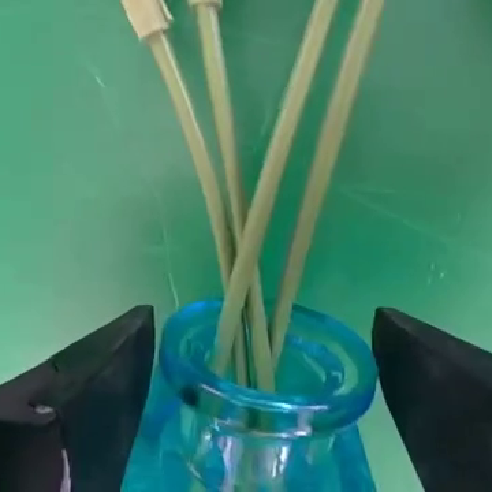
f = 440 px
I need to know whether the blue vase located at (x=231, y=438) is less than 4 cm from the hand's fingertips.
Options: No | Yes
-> Yes
